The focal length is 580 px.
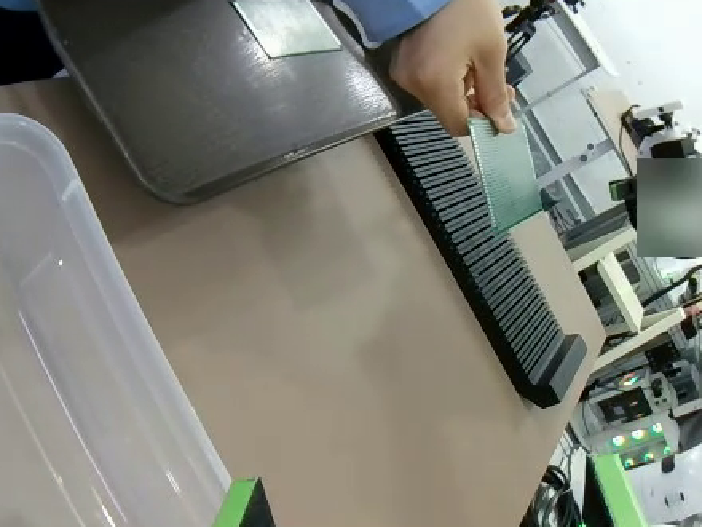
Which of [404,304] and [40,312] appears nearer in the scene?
[40,312]

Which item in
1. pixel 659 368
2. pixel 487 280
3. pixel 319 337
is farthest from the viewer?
pixel 659 368

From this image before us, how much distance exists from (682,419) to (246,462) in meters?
2.791

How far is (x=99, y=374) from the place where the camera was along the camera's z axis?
1.004 feet

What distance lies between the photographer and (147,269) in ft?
1.343

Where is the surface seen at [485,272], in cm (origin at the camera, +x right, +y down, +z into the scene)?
(17.5, 1.0, 74.2)

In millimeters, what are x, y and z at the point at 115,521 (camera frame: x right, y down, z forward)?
(-146, 151, 307)

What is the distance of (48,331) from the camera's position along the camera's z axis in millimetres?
324

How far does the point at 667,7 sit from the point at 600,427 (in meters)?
2.351

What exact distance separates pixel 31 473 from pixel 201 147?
0.843 ft

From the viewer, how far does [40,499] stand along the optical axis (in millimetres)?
282

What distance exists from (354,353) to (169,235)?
200 millimetres

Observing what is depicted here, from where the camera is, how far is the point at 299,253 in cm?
53.7

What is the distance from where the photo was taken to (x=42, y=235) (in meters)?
0.304

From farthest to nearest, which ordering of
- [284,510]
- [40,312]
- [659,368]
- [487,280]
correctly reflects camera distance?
[659,368] → [487,280] → [284,510] → [40,312]

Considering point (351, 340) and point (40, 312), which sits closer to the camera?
point (40, 312)

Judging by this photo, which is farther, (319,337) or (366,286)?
(366,286)

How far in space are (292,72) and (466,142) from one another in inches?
16.60

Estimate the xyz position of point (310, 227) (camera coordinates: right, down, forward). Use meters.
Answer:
(-0.040, -0.035, 0.562)

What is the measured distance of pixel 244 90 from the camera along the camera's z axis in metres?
0.484

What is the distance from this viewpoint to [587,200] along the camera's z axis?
305.8cm

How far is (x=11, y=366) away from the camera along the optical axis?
0.306 meters

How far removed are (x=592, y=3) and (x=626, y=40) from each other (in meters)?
0.289
